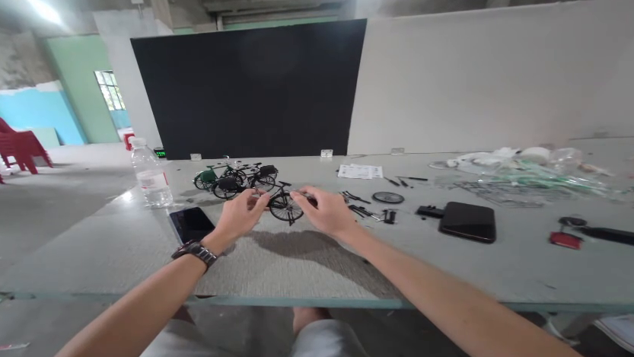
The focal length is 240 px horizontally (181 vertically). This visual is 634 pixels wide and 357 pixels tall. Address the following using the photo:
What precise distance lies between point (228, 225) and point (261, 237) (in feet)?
0.297

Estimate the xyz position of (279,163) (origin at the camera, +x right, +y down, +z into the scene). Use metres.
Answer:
(-0.145, -0.079, 0.921)

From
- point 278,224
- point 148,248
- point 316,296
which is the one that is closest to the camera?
point 316,296

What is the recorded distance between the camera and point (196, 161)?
94.1 centimetres

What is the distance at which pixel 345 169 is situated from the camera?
2.888 feet

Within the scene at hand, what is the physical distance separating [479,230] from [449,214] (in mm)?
62

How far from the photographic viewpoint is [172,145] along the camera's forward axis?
0.909m

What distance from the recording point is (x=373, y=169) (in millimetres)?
897

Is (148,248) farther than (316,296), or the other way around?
(148,248)

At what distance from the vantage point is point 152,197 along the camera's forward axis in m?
0.483

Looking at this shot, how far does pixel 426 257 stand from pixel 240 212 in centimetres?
31.1

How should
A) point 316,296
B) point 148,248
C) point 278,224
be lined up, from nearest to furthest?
point 316,296, point 148,248, point 278,224

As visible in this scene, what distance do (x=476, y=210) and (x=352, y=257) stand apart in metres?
0.337

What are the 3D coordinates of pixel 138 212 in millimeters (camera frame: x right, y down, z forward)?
(-420, 110, 471)

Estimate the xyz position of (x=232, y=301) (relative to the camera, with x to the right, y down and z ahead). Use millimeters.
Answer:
(-111, 223, 296)

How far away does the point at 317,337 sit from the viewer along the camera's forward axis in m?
0.527

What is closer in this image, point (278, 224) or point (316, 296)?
point (316, 296)

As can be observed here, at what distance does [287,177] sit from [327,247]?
1.283 ft

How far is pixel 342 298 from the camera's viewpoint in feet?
1.062

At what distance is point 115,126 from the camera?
4.617 metres

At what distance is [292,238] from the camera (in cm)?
43.9

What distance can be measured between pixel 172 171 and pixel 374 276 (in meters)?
0.775
